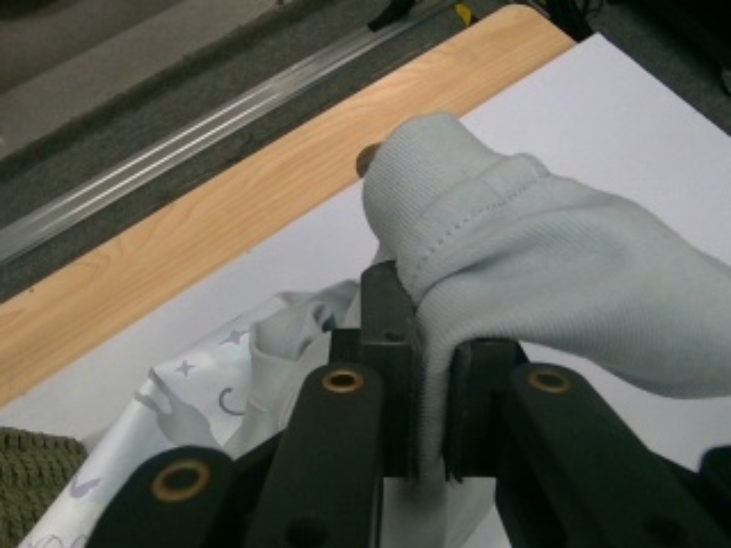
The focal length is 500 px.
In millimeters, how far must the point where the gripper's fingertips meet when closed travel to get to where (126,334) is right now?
337

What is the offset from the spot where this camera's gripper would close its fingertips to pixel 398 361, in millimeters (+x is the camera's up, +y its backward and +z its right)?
(-6, 34, -4)

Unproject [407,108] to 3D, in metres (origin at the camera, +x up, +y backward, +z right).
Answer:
(0.163, -0.487, 0.041)

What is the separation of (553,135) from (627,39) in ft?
3.740

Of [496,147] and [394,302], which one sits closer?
[394,302]

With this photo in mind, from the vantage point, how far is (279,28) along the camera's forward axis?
4.550ft

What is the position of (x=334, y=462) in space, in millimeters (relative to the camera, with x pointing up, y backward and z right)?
(-22, -57, -4)

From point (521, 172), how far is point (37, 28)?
1776 millimetres

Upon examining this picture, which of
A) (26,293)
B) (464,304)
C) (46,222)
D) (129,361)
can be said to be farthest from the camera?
(46,222)

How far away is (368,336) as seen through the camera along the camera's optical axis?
3.19 inches

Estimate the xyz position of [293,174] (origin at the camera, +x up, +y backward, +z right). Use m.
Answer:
(0.093, -0.462, -0.067)

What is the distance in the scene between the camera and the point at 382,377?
8.0cm

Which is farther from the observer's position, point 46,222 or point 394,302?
point 46,222

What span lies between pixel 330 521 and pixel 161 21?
1648mm

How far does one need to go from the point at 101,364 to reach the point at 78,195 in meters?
0.979

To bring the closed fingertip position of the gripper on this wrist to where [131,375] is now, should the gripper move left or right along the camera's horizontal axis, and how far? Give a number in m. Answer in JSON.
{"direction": "left", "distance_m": 0.186}

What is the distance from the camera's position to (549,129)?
444 millimetres

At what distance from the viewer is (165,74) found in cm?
133.8

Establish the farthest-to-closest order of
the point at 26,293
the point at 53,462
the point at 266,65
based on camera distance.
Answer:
1. the point at 266,65
2. the point at 26,293
3. the point at 53,462

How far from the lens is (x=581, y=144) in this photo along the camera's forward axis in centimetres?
43.4

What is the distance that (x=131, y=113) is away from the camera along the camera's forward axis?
129.3cm

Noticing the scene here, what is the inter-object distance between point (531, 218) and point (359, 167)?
1.261ft

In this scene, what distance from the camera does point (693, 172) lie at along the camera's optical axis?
0.419 meters

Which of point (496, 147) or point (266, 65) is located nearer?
point (496, 147)

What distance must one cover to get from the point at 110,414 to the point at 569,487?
1.245 ft

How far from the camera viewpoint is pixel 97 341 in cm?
40.4

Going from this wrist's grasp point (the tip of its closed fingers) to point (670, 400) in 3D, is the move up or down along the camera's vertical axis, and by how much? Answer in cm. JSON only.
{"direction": "down", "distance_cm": 8.1}
